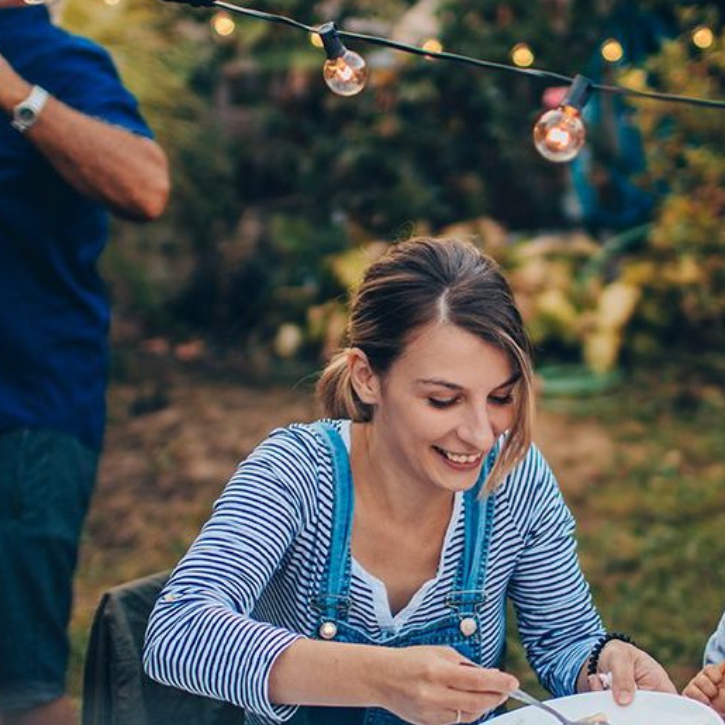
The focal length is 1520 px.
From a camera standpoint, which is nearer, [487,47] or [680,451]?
[680,451]

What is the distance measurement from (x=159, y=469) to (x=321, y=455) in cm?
339

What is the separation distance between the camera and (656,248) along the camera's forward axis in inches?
239

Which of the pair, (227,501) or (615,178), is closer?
(227,501)

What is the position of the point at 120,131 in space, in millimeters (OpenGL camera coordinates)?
(-438, 419, -2807)

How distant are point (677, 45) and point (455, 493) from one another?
408 centimetres

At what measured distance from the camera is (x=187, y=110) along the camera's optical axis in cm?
645

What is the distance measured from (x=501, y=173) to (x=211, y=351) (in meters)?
1.47

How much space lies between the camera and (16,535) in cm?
278

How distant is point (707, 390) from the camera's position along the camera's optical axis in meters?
5.71

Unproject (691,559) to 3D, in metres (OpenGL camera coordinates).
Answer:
(0.99, -0.59, -4.52)

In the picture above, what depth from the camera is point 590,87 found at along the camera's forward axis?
5.55 ft

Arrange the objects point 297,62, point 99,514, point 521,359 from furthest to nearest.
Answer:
point 297,62 → point 99,514 → point 521,359

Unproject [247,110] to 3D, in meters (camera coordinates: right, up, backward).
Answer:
(-0.51, 1.11, -6.81)

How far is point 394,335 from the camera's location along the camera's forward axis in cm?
211

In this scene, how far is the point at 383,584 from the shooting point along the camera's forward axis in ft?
6.98

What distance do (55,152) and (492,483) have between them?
1.08 m

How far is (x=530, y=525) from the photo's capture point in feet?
7.26

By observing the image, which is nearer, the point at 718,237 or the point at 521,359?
the point at 521,359

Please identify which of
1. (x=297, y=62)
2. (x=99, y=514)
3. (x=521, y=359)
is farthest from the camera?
(x=297, y=62)

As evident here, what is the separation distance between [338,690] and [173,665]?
252mm

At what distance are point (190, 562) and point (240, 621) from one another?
14 cm

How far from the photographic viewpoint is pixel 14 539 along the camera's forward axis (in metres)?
2.78
